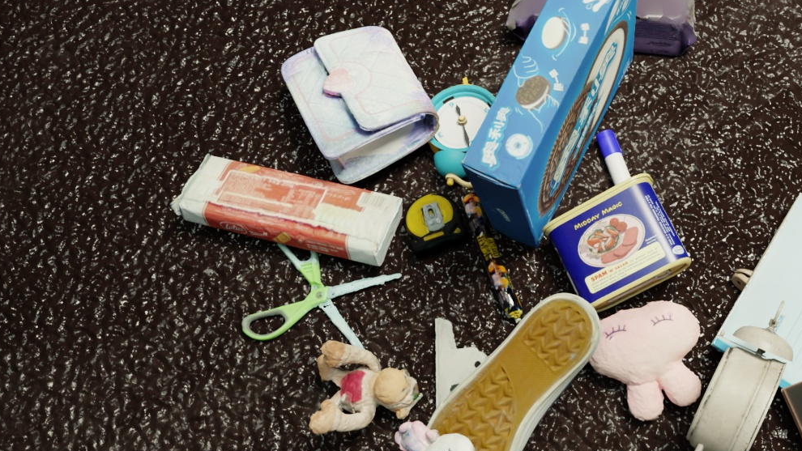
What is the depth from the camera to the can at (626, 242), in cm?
71.4
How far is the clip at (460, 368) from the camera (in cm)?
72.5
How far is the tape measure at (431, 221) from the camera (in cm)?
76.2
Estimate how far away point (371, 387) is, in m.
0.658
